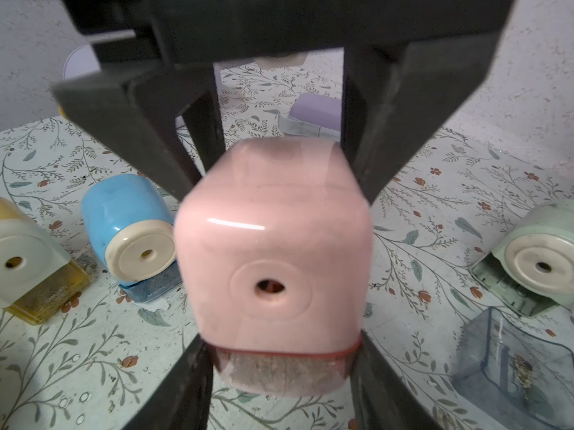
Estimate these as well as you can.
1. Length of the straight line joining the translucent pink tray at (280, 372) and the point at (440, 154)? (in centimetres) Tell me briefly.
They're about 42.7 cm apart.
2. depth from camera for the translucent pink tray at (280, 372)
(in centimetres) Tell me briefly.
The depth is 8.2 cm.
3. How far is the point at (525, 222) from the point at (381, 153)? (in centimetres) Tell me briefly.
I get 21.6 cm.
4. Which one's further back, the point at (385, 291) or the point at (261, 369)? Tell me briefly.
The point at (385, 291) lies farther out.
5. distance camera the point at (163, 258)
(in centimetres) Tell me briefly.
Roughly 18.4 cm from the viewpoint.
6. What's the depth to the point at (6, 326)? (in centimetres) Tell me briefly.
Roughly 19.0 cm.
7. Need depth of the point at (440, 154) from the camera. (in centimetres) Tell me briefly.
The depth is 39.6 cm.
